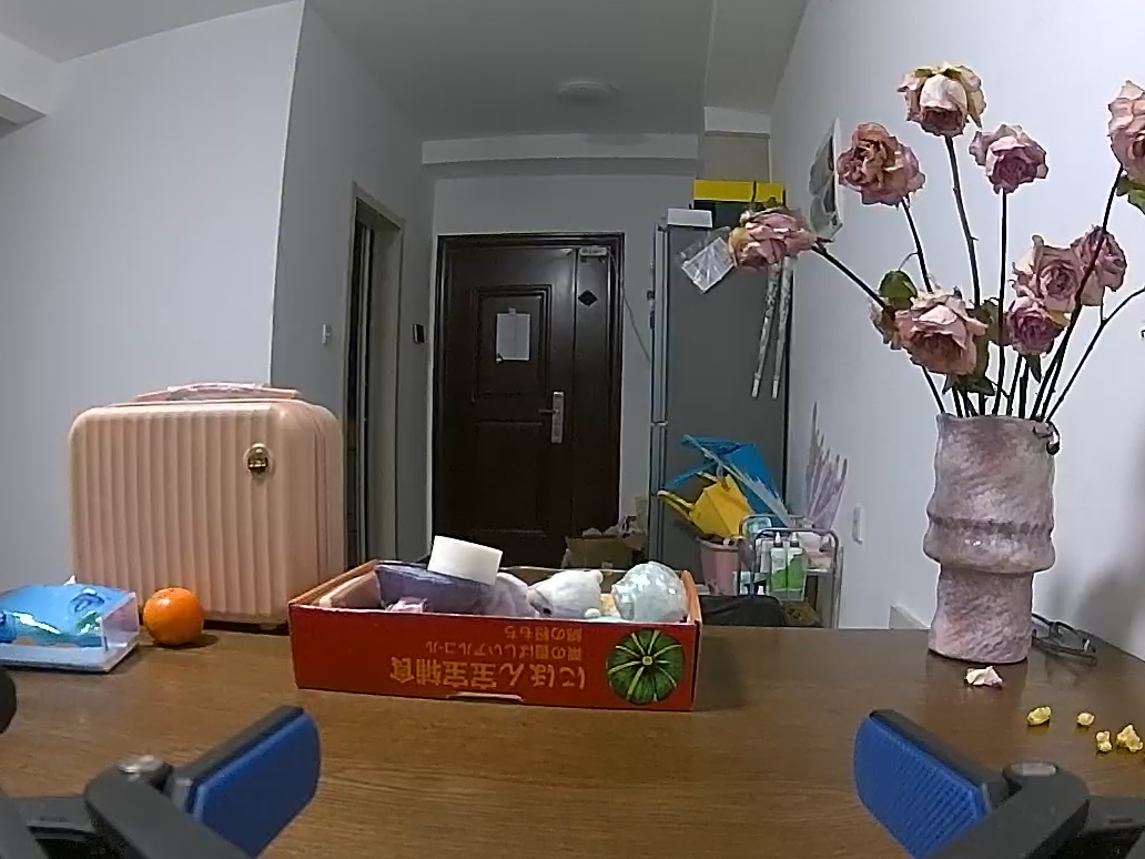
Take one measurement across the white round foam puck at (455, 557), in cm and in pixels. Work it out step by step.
True size ~ 6.0 cm
Opposite edges: (431, 552), (499, 568)
Apparent size = sqrt((499 - 431)**2 + (568 - 552)**2) = 70 px
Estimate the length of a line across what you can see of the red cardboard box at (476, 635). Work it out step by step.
True size ~ 32.6 cm
Opposite edges: (289, 629), (698, 643)
Apparent size = sqrt((698 - 289)**2 + (643 - 629)**2) = 409 px
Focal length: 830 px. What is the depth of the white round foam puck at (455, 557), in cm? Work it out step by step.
Depth = focal length * true size / apparent size = 830 * 6.0 / 70 = 71.1 cm
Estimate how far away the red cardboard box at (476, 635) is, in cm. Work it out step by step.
Depth = focal length * true size / apparent size = 830 * 32.6 / 409 = 66.2 cm
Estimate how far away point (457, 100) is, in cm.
407.9
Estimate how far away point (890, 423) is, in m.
1.83
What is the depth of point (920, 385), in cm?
161.7
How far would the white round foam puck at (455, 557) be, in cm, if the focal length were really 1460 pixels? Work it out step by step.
Depth = focal length * true size / apparent size = 1460 * 6.0 / 70 = 125.1 cm
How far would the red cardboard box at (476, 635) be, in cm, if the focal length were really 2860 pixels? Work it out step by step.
Depth = focal length * true size / apparent size = 2860 * 32.6 / 409 = 228.0 cm
